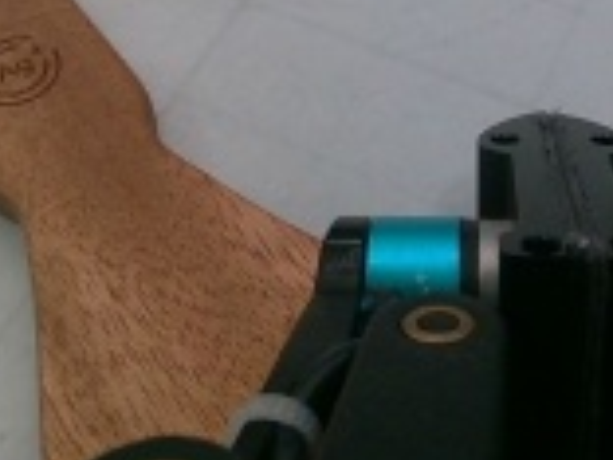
Tell me the distance from the viewpoint to the blade seen at x=123, y=288. (Unit: meters) Number only. 0.108
From where this photo was taken, how far away is the surface at x=261, y=336 in meters? Number only. 0.101
How much more remote from the camera is the surface at x=359, y=72 than the surface at x=84, y=347 in meters? Number only. 0.021
how much farther is the surface at x=210, y=119 compared to the surface at x=485, y=391
(Unit: meters) Number only. 0.071
If I'm looking through this camera, how far away is the surface at x=194, y=104 in meters? Number only. 0.129
Could you estimate how far the surface at x=426, y=171 is from the camera in meters? Number only. 0.119
